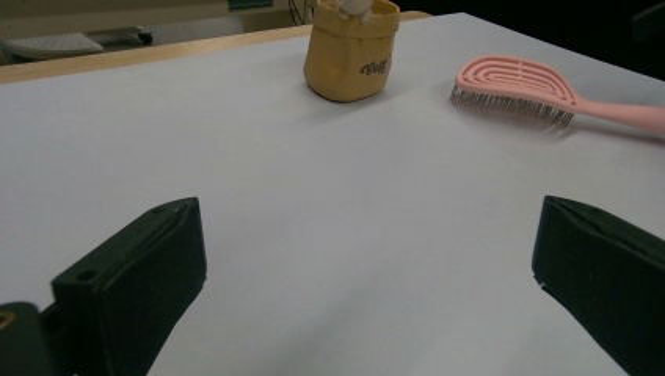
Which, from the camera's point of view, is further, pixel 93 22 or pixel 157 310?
pixel 93 22

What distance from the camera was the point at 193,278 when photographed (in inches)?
3.15

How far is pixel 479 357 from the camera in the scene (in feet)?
0.50

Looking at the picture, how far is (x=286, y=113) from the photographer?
0.30 meters

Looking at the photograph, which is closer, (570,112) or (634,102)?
(570,112)

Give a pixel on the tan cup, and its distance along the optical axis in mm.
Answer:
(350, 50), 290 mm

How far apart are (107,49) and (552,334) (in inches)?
83.92

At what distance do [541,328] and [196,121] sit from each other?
269 millimetres

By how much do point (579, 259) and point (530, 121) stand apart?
0.31 m

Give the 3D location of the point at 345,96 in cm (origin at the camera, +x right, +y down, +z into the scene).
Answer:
(1.2, -8.5, 31.4)

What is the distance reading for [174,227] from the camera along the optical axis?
73mm

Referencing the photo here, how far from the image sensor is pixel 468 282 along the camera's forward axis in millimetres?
184

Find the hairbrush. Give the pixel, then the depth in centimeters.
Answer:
(518, 86), 31.8 centimeters

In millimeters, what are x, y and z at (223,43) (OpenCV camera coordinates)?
(-143, -191, 445)

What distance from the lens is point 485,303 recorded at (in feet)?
0.58

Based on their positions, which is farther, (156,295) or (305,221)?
(305,221)

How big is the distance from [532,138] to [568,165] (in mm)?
40

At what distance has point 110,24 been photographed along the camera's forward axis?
1182 mm

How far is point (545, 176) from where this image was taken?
0.27 m
